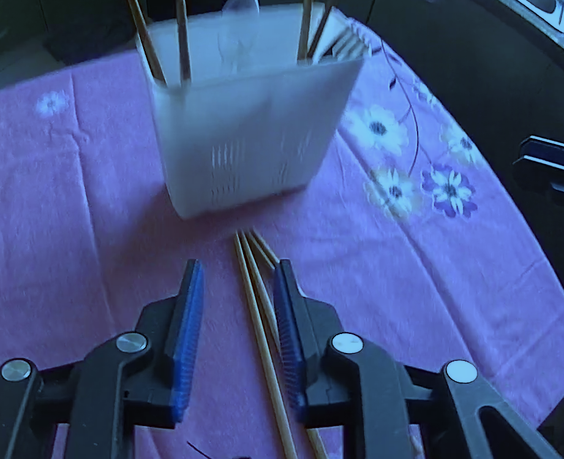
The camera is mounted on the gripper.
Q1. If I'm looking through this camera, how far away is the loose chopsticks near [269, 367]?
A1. 272 mm.

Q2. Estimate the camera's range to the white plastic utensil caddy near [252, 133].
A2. 244 mm.

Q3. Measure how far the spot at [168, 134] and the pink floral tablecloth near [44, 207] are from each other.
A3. 176 mm.

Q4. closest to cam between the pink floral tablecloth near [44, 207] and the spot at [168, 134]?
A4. The spot at [168, 134].

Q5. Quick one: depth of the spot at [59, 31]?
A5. 1371 mm.

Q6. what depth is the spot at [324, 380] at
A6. 76 mm.

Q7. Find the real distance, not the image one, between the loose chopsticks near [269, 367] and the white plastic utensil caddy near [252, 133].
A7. 171 mm.

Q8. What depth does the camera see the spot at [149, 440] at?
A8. 233 mm.

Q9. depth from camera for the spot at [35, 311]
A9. 257 mm.

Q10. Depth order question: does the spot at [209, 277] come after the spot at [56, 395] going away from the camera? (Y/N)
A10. Y.

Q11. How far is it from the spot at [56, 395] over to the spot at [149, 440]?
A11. 213 mm.

